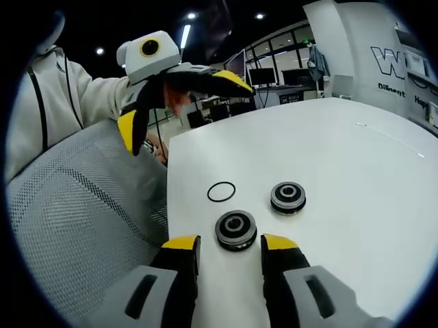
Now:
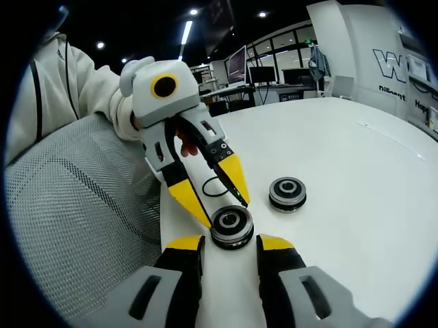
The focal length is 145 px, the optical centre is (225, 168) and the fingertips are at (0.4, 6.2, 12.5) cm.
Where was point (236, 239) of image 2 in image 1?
[241, 242]
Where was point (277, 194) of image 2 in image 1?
[278, 198]
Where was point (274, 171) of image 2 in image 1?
[275, 176]
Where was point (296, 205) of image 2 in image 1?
[297, 208]
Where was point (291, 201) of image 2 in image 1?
[291, 205]
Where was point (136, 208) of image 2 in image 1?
[142, 213]
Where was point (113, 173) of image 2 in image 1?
[119, 180]
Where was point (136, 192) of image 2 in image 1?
[141, 197]
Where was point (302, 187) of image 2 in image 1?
[301, 191]
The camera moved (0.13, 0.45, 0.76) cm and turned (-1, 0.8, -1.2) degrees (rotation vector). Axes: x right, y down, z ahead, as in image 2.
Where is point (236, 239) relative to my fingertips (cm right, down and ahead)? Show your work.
Same point in image 1: (241, 242)
Lens distortion: small
Without the rotation = (241, 242) rotated by (1, -0.8, 1.2) degrees = (237, 239)
Shift in x = 237 - 236 = 1 px, too small to triangulate
Estimated depth ≈ 11.4 cm
Right of the camera ≈ 1.0 cm
Down from the camera ≈ 6.2 cm
Offset = (right, down, depth) - fingertips = (1.0, 6.2, 11.4) - (0.4, 6.2, 12.5) = (0.6, 0.0, -1.1) cm
Is that point where the fingertips would close? yes
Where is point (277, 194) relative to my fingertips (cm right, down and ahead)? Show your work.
Same point in image 1: (278, 198)
Lens distortion: small
Without the rotation = (278, 198) rotated by (1, -0.8, 1.2) degrees = (275, 196)
Shift in x = 275 - 277 = -2 px, too small to triangulate
Estimated depth ≈ 14.4 cm
Right of the camera ≈ 5.5 cm
Down from the camera ≈ 2.8 cm
Offset = (right, down, depth) - fingertips = (5.5, 2.8, 14.4) - (0.4, 6.2, 12.5) = (5.1, -3.4, 1.9) cm
Is that point where the fingertips would close? no
